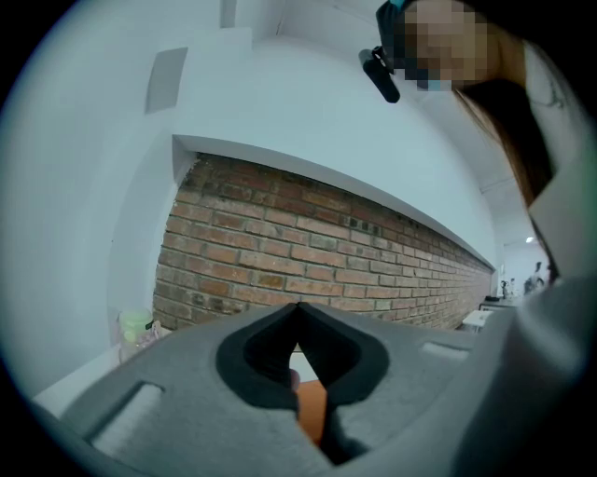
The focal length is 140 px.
**Question:** What distance is the spot at (x=402, y=226) from the camera at? Measure in millimetres.
**Answer:** Relative to the camera, the spot at (x=402, y=226) sits at a depth of 686 millimeters.

**Question:** Which is more close to camera, the spot at (x=255, y=274) or the spot at (x=382, y=239)?
**Answer:** For the spot at (x=255, y=274) versus the spot at (x=382, y=239), closer to the camera is the spot at (x=255, y=274).

**Question:** Out of the spot at (x=423, y=267) and the spot at (x=355, y=284), which is closer in?
**Answer:** Of the spot at (x=423, y=267) and the spot at (x=355, y=284), the camera is closer to the spot at (x=355, y=284).

